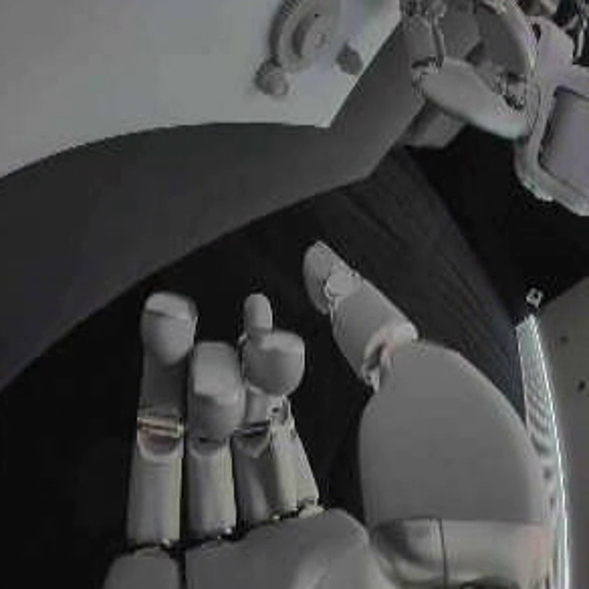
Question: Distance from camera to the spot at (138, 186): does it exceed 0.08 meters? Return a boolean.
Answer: True

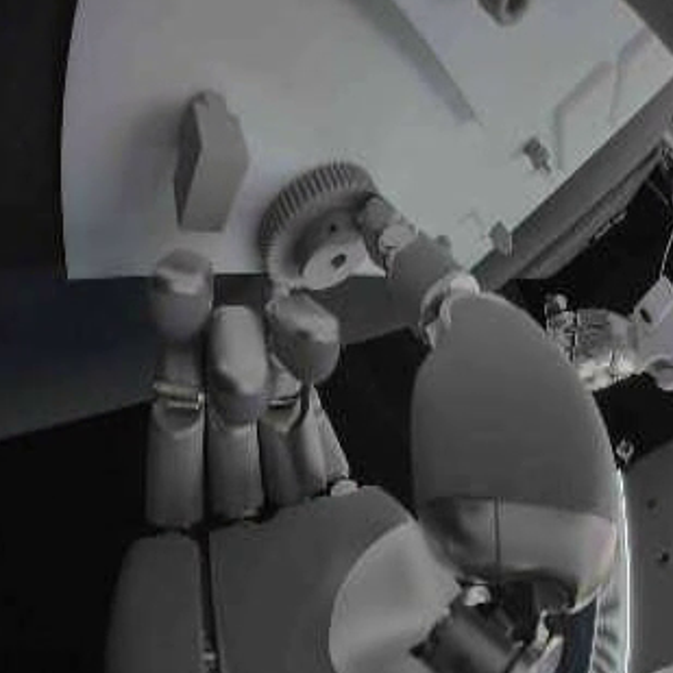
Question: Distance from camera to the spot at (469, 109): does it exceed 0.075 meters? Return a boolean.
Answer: True

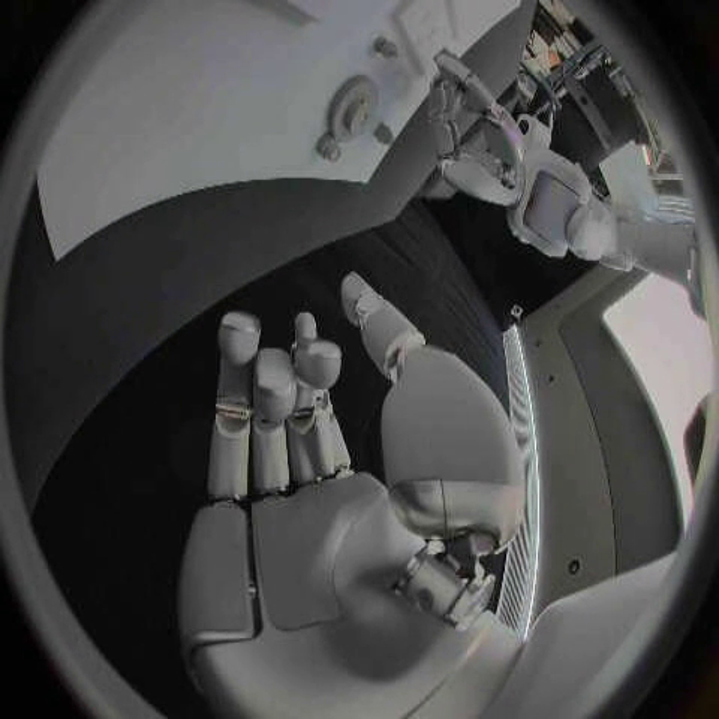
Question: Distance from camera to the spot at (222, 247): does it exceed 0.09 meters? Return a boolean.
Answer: True

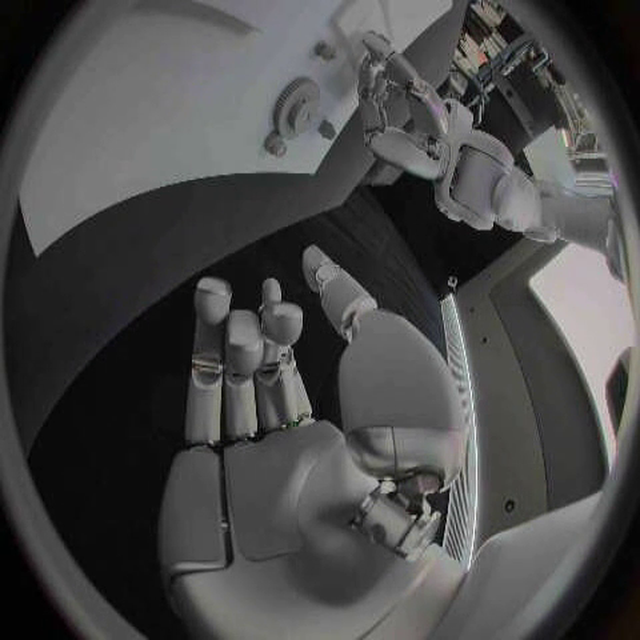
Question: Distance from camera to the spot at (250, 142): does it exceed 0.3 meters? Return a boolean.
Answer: False

